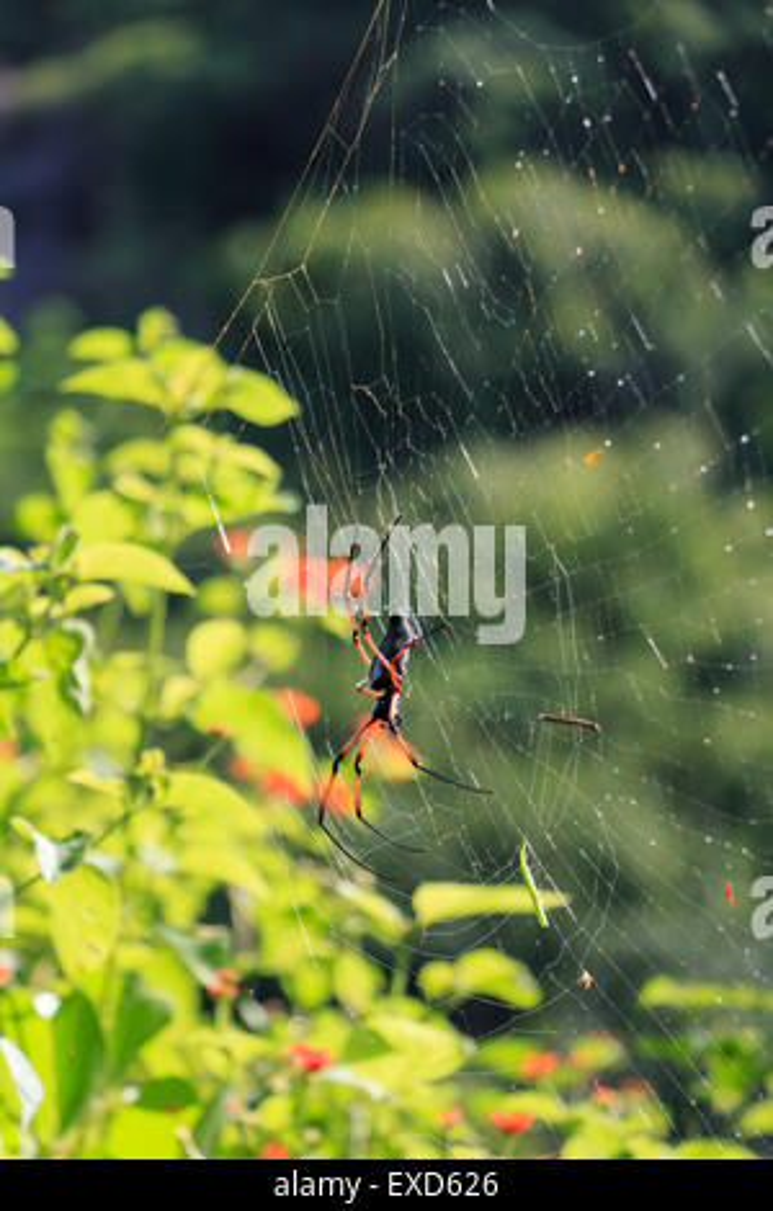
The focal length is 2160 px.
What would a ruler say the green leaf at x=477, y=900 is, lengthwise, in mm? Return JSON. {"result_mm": 57}
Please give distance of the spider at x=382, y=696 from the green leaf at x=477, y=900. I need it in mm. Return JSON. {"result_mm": 107}
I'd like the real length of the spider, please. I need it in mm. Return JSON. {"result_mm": 120}
